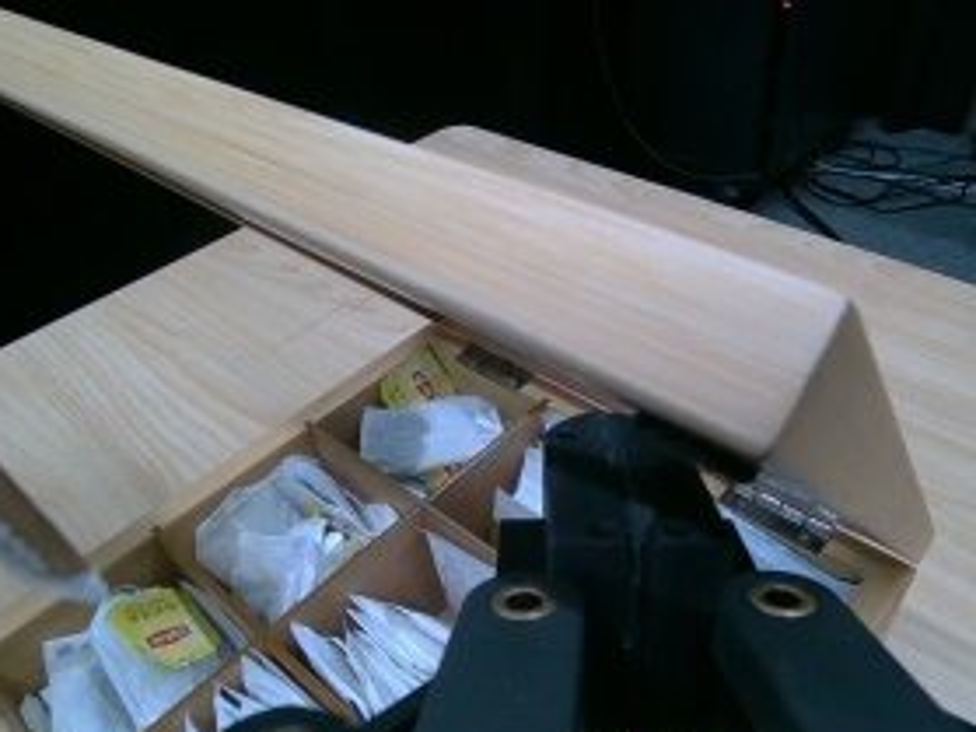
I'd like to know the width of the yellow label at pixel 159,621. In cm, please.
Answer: 2 centimeters
